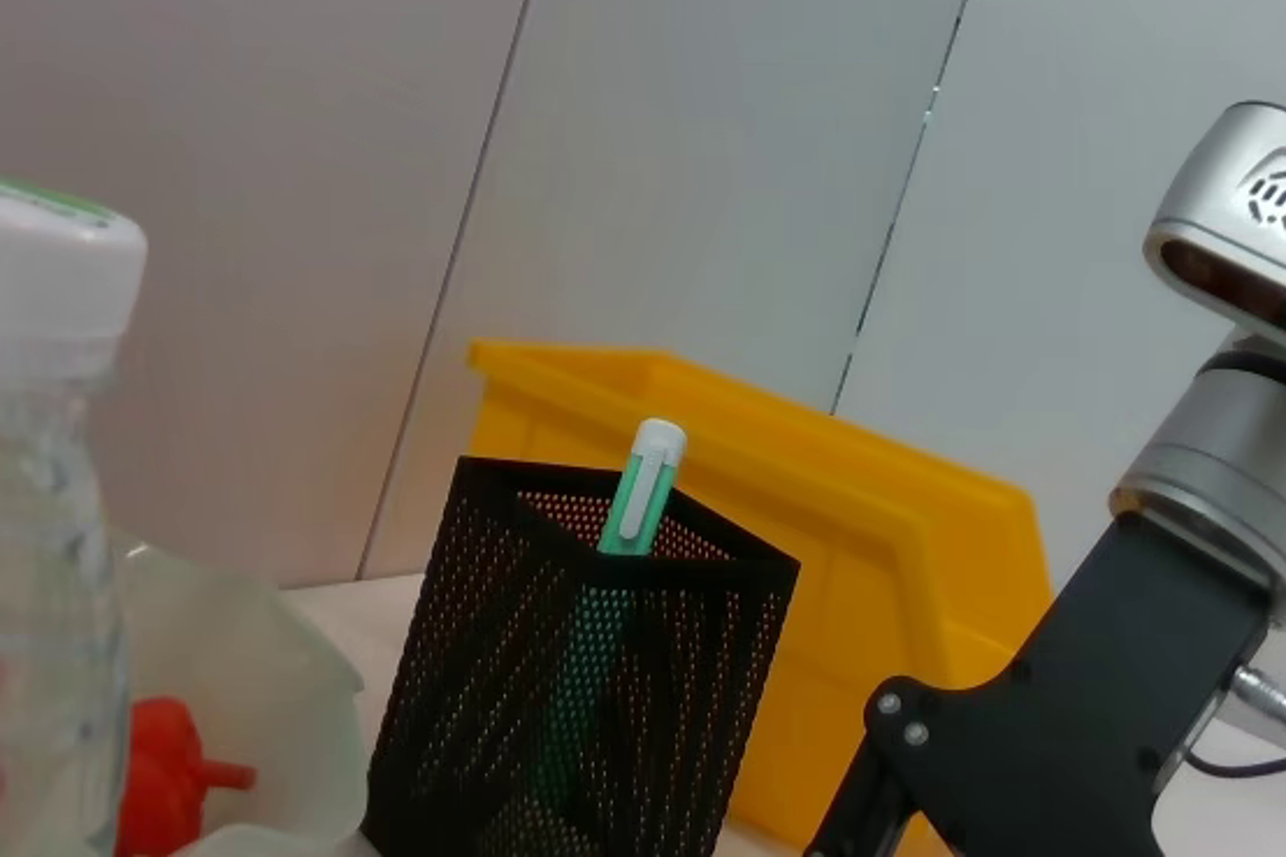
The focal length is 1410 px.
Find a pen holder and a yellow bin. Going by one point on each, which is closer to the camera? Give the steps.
Pen holder: pixel (583, 695), depth ≈ 35.3 cm
Yellow bin: pixel (906, 556), depth ≈ 44.3 cm
Depths: 35.3 < 44.3
Answer: pen holder
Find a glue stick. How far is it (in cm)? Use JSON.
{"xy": [632, 495], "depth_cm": 41.2}
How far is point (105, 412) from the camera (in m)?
0.47
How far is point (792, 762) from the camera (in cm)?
46.7
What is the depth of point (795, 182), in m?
0.81
